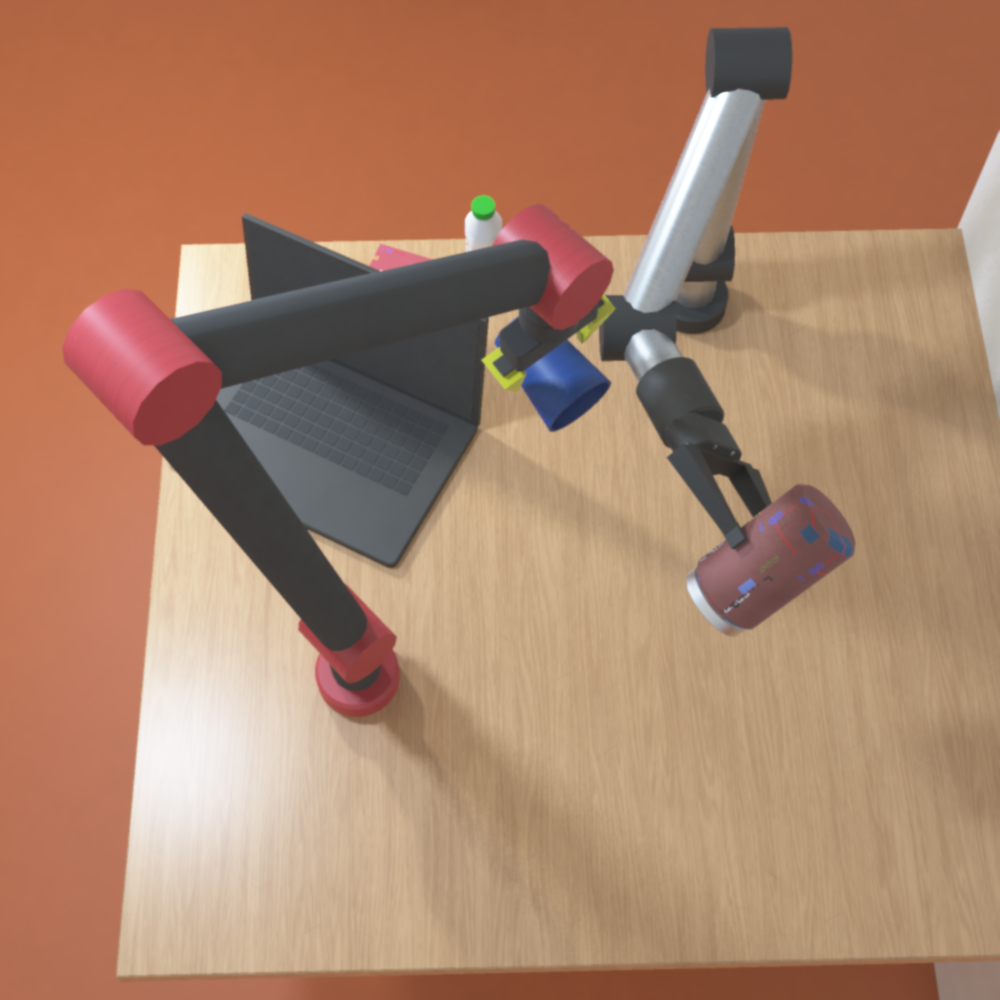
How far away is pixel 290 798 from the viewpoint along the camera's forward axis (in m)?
1.696

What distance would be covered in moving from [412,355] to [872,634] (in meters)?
0.645

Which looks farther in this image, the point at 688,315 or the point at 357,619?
the point at 688,315

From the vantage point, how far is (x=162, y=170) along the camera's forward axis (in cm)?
294.2

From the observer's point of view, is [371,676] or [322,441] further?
[322,441]

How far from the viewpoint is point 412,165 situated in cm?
294.4

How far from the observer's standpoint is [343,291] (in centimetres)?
111.2

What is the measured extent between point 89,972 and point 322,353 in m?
1.495

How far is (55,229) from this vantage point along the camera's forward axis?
9.446ft

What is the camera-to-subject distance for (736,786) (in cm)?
170.0

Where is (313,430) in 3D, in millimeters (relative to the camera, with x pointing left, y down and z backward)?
(234, -87, -1896)

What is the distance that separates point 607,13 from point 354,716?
6.270 feet

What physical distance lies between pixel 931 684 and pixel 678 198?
647mm

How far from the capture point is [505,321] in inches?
78.12

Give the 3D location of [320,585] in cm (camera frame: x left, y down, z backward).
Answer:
(16.9, 8.0, -142.0)

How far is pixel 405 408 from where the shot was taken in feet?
6.266
